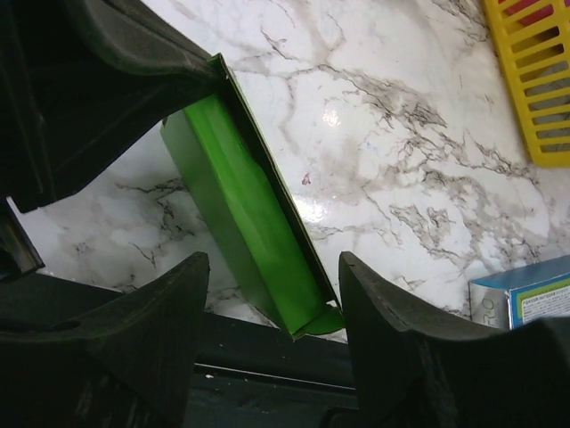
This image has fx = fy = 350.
Euclidean distance to the box @ 513,298 from fingertips = 24.7 cm
